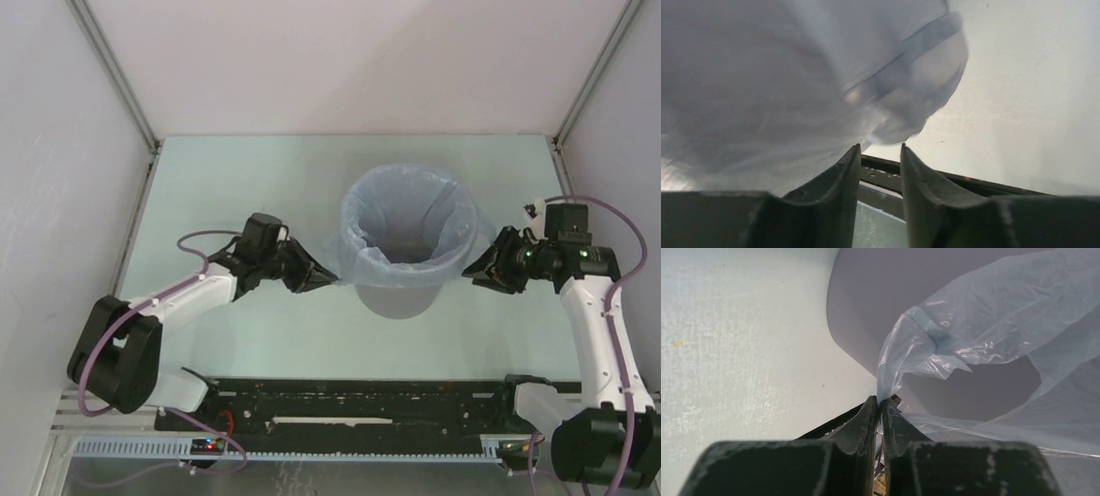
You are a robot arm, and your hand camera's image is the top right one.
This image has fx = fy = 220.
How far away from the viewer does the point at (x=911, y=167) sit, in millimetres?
About 102 mm.
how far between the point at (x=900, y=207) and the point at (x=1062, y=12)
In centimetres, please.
About 40.6 cm.
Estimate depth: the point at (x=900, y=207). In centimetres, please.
About 46.8 cm.
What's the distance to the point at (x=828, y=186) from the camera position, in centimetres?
About 8.1 cm.
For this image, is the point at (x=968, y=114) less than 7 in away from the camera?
Nope.
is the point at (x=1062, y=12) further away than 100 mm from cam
Yep.
